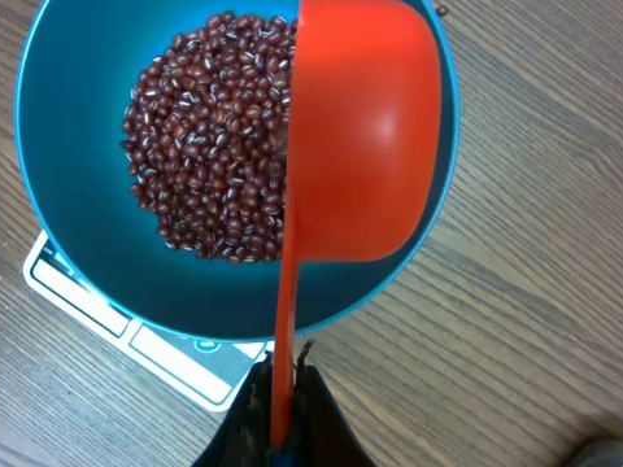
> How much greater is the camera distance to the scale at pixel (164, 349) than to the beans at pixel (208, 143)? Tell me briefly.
by 5.0 cm
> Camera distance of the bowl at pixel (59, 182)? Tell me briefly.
Depth: 16.9 cm.
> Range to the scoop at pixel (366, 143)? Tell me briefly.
Approximately 9.0 cm.
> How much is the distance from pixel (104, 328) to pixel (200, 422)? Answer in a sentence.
It comes to 8.7 cm.
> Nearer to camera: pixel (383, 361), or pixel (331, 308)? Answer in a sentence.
Pixel (331, 308) is closer to the camera.
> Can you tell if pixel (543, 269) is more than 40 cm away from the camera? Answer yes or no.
No
